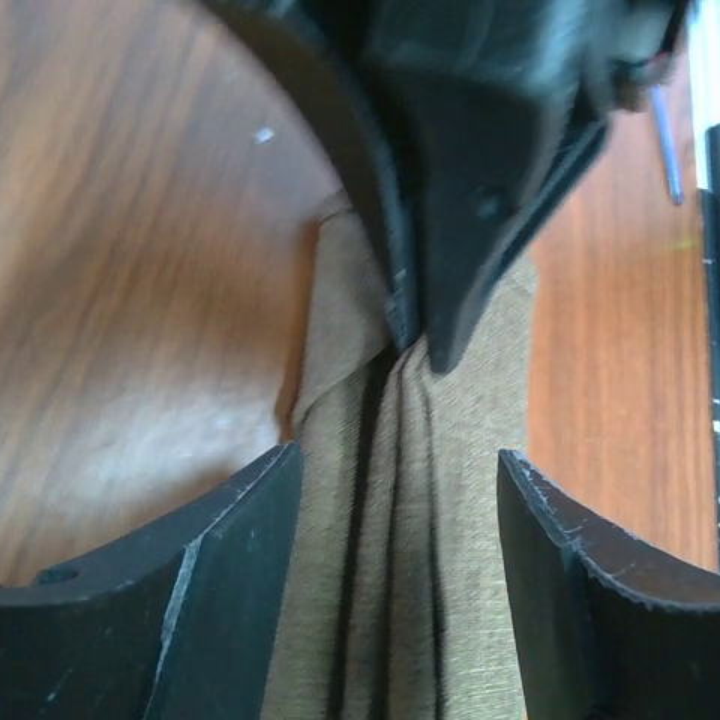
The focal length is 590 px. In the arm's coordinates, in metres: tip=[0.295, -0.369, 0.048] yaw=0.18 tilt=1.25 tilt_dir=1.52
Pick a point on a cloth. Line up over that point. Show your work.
Cloth: at (395, 630)
Going straight down, the gripper lands at: (348, 473)
Gap right in the image ≈ 0.012 m
Gap up in the image ≈ -0.042 m
Image right, in the arm's axes = (cos(yaw), sin(yaw)) = (cos(0.18), sin(0.18)) = (0.984, 0.179)
Image up, in the arm's axes = (-sin(yaw), cos(yaw)) = (-0.179, 0.984)
Move = gap right × image right + gap up × image up = 0.012 × (0.984, 0.179) + (-0.042) × (-0.179, 0.984) = (0.019, -0.039) m
Target = tip + move = (0.295, -0.369) + (0.019, -0.039) = (0.314, -0.408) m
Length of the move = √(0.019² + (-0.039)²) = 0.043 m
Already lined up (within 0.02 m)? 0.043 ≥ 0.02, so no
